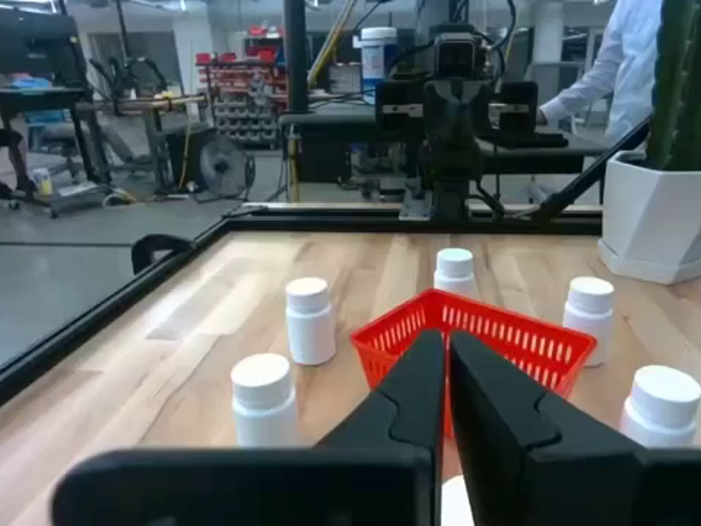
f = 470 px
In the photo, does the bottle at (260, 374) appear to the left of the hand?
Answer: Yep.
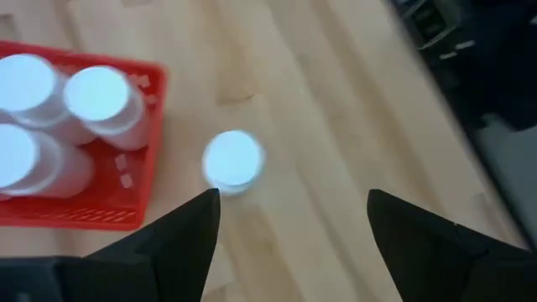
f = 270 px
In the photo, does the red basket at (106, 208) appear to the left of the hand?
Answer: Yep.
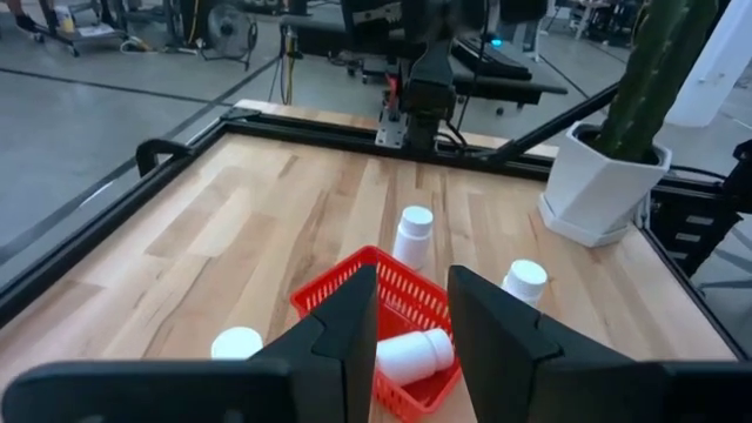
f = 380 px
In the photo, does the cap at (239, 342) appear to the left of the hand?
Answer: Yep.
